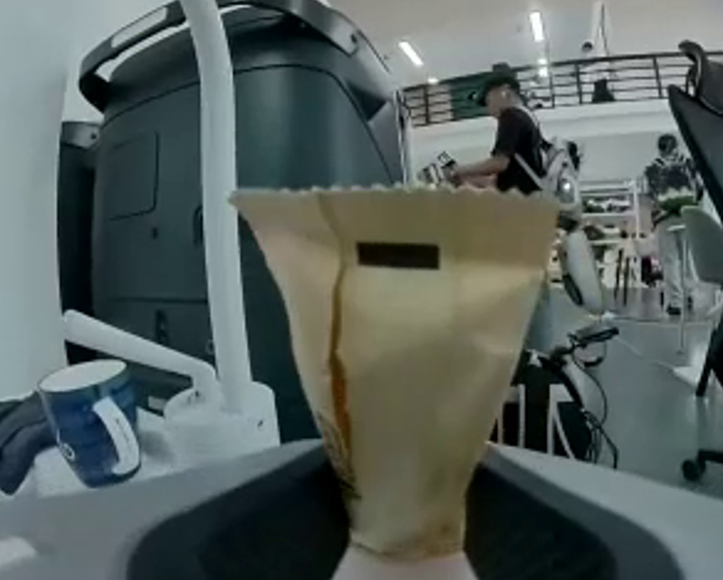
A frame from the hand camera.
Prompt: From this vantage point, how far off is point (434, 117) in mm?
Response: 5260

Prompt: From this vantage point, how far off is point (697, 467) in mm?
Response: 723

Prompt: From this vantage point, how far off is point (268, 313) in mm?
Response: 463

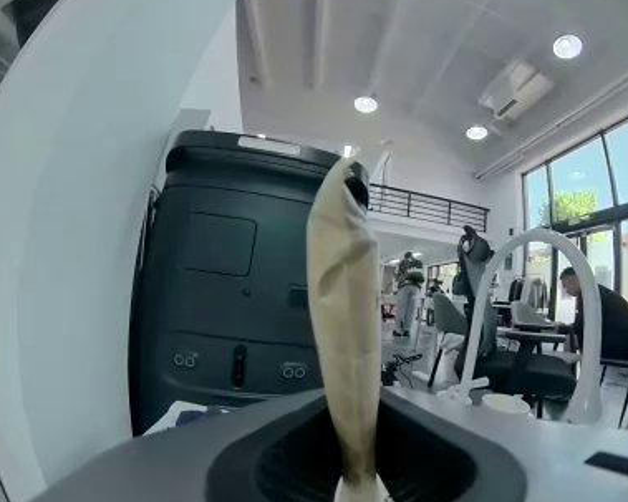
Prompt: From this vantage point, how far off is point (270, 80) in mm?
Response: 5376

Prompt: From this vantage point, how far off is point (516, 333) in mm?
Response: 750

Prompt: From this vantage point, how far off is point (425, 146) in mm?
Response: 5553

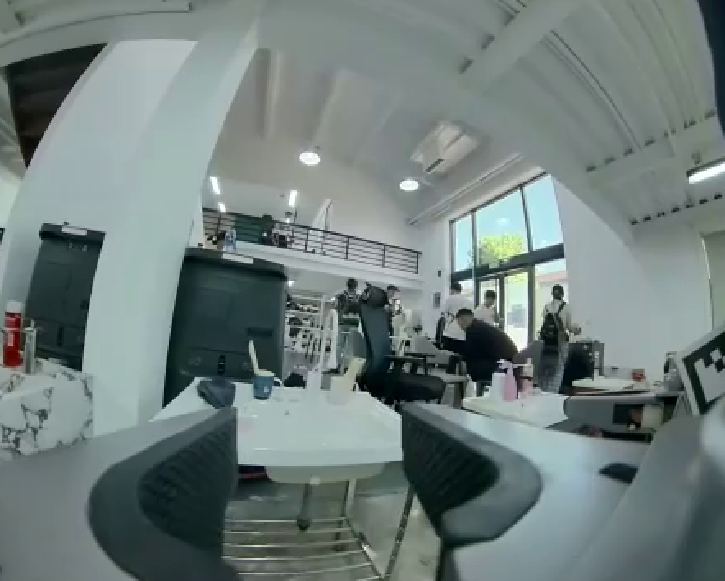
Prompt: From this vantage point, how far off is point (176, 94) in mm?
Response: 644

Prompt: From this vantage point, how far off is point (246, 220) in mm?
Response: 5666

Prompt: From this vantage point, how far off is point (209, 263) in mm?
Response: 914

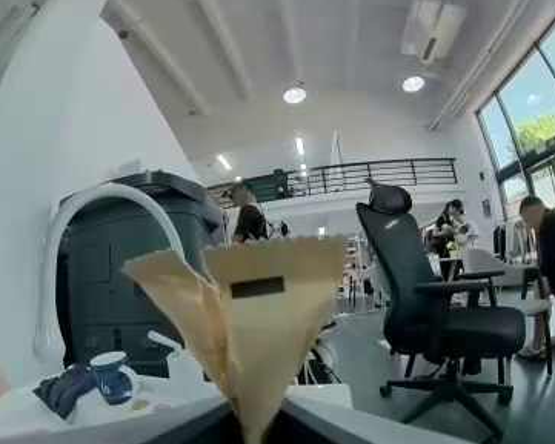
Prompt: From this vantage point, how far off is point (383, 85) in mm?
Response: 5151

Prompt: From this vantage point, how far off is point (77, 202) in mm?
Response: 185

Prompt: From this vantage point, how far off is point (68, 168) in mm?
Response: 1331

